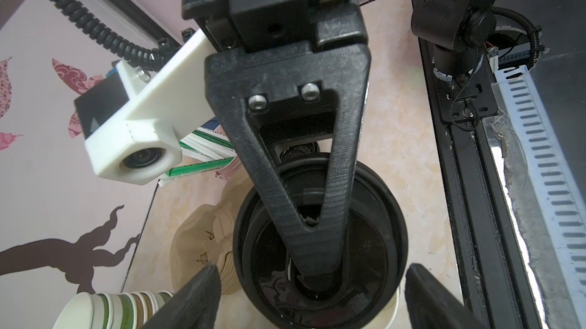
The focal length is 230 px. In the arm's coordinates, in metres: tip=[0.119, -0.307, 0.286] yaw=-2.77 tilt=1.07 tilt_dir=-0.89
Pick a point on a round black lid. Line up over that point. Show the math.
Round black lid: pixel (373, 254)
Where the gripper would land: (323, 282)
Gap right in the image ≈ 0.022 m
Gap up in the image ≈ 0.011 m
Image right, in the arm's axes = (cos(yaw), sin(yaw)) = (cos(-2.77), sin(-2.77)) = (-0.932, -0.363)
Image up, in the arm's axes = (-sin(yaw), cos(yaw)) = (0.363, -0.932)
Move = gap right × image right + gap up × image up = 0.022 × (-0.932, -0.363) + 0.011 × (0.363, -0.932) = (-0.017, -0.018) m
Goal = tip + move = (0.119, -0.307) + (-0.017, -0.018) = (0.102, -0.325) m
Distance to move = √((-0.017)² + (-0.018)²) = 0.025 m
Lined up before moving (within 0.02 m)? 0.025 ≥ 0.02, so no
